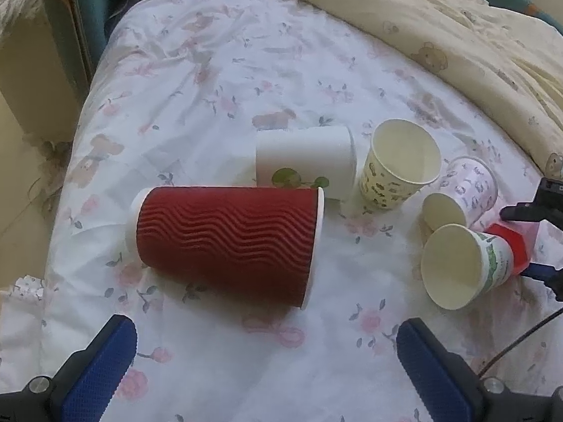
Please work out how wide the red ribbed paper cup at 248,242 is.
7 centimetres
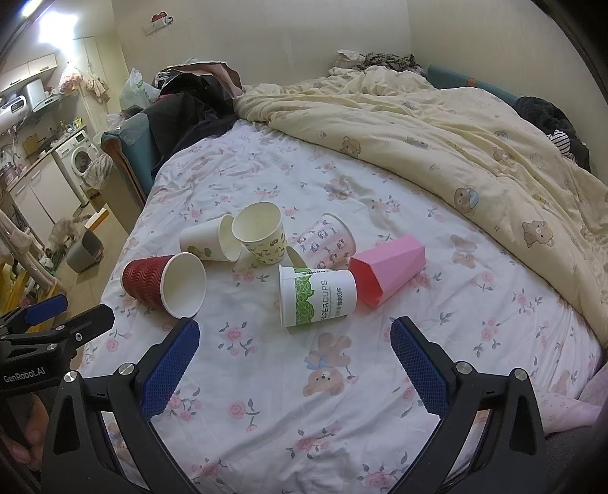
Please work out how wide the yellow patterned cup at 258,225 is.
6 centimetres
